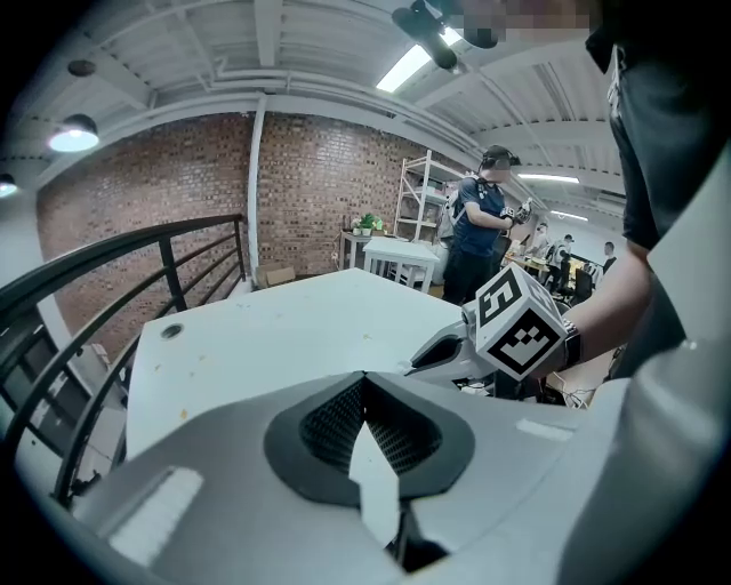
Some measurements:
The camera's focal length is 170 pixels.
Query: Find which of the spot at <417, 310> and the spot at <426, 298> lies farther from the camera.
Result: spot at <426, 298>
Query: Which is at less depth: the spot at <430, 195> or the spot at <500, 277>?
Result: spot at <500, 277>
Query: how far away is the spot at <289, 237> from the camera in this shot
Measure in metres. Leave out the unit.
Result: 2.25
Query: Along the viewing direction, how far away is the spot at <484, 147> in metres? Leave out the unit.
Result: 2.20
